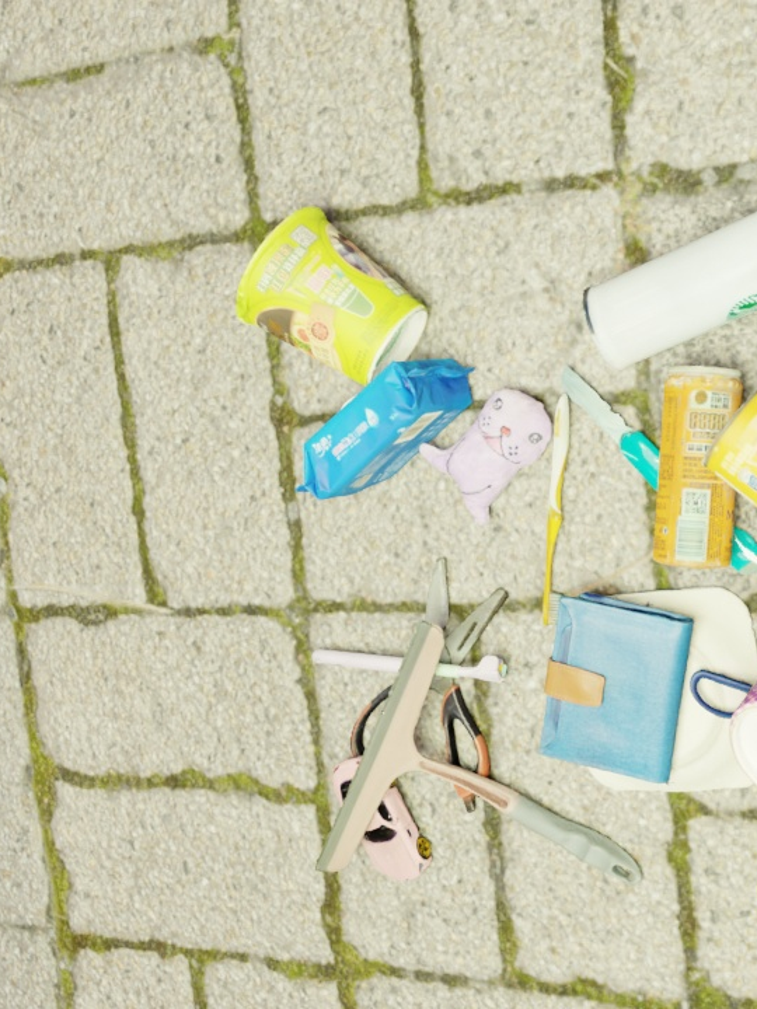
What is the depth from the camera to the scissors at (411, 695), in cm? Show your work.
Opposite edges: (504, 591), (338, 838)
True span across the view ~ 25.3 cm
Apparent span = sqrt((504 - 338)**2 + (838 - 591)**2) = 298 px
Focal length ~ 1290 px
Distance from the camera = focal length * true span / apparent span = 1290 * 25.3 / 298 = 109.5 cm
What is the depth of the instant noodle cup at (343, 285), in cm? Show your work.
Opposite edges: (254, 252), (419, 340)
True span across the view ~ 15.0 cm
Apparent span = sqrt((419 - 254)**2 + (340 - 252)**2) = 187 px
Distance from the camera = focal length * true span / apparent span = 1290 * 15.0 / 187 = 103.5 cm
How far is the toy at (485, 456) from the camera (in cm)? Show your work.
Opposite edges: (455, 483), (544, 406)
True span across the view ~ 9.4 cm
Apparent span = sqrt((544 - 455)**2 + (483 - 406)**2) = 118 px
Distance from the camera = focal length * true span / apparent span = 1290 * 9.4 / 118 = 102.8 cm
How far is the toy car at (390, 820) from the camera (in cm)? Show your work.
Opposite edges: (344, 759), (416, 878)
True span across the view ~ 11.9 cm
Apparent span = sqrt((416 - 344)**2 + (878 - 759)**2) = 139 px
Distance from the camera = focal length * true span / apparent span = 1290 * 11.9 / 139 = 110.4 cm
